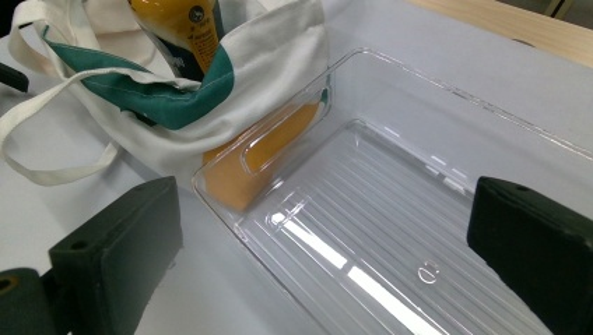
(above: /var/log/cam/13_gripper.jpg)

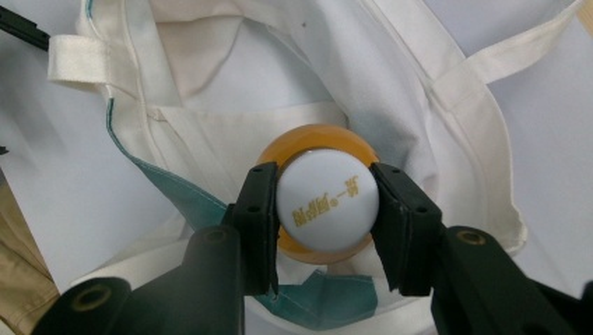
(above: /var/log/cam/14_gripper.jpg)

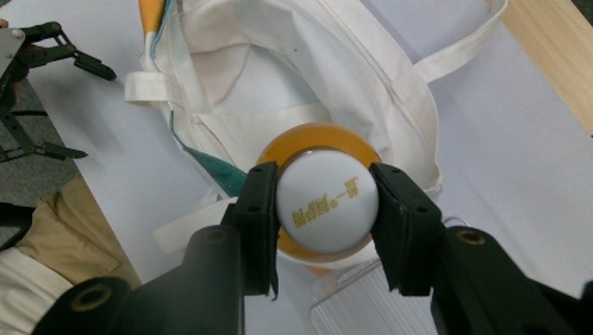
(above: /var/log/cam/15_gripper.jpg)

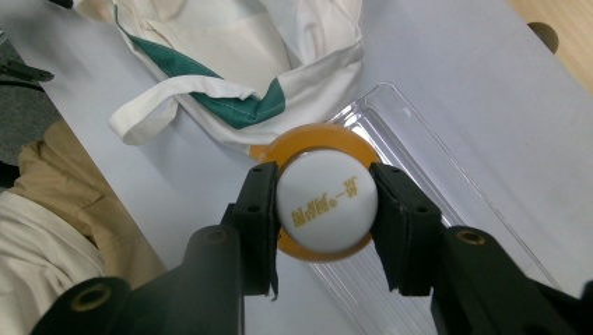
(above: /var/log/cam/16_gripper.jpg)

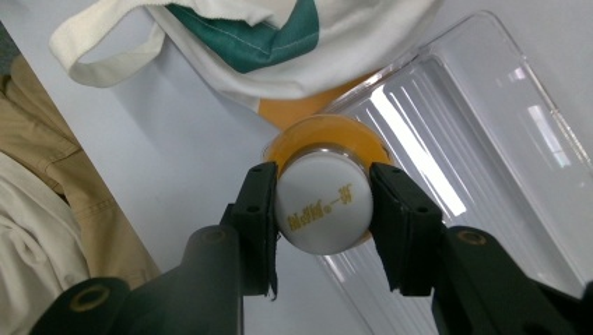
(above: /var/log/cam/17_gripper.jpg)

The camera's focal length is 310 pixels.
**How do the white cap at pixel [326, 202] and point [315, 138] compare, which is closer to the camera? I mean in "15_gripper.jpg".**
The white cap at pixel [326, 202]

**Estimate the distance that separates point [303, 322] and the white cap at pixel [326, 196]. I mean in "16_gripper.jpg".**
~12 inches

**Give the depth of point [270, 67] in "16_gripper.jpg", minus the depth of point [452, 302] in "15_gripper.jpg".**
11 inches

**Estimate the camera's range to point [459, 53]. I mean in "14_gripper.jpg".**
~8 inches

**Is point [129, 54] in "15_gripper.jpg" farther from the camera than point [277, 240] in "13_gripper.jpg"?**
Yes

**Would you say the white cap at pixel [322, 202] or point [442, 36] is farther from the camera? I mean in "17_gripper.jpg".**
Point [442, 36]

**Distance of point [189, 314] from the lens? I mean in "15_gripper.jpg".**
~2 inches

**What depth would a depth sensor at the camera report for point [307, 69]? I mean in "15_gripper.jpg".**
~11 inches

